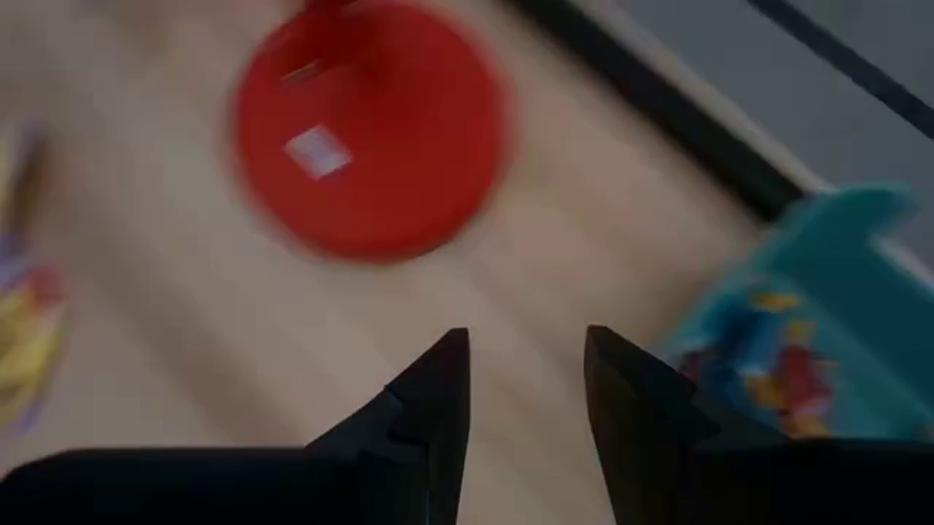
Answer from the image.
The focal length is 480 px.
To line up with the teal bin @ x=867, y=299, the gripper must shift right.
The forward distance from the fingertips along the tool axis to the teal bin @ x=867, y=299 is 4.0 in.
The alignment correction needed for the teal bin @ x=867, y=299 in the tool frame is 6.8 in right and 1.4 in down.
